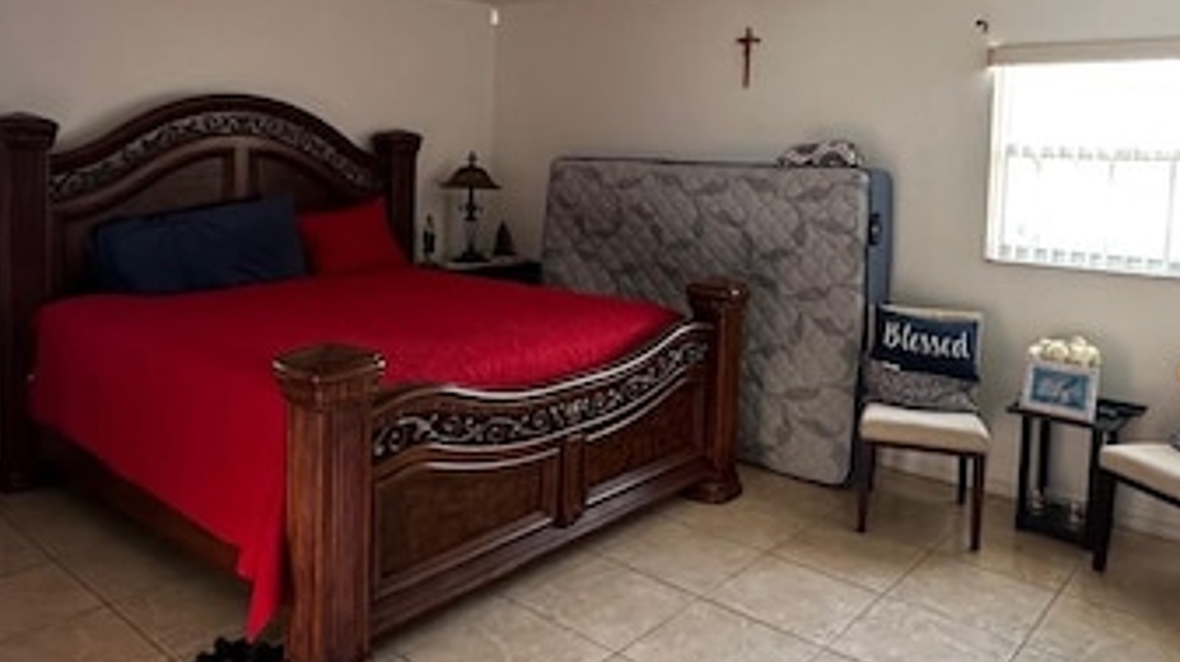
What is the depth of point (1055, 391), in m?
3.430
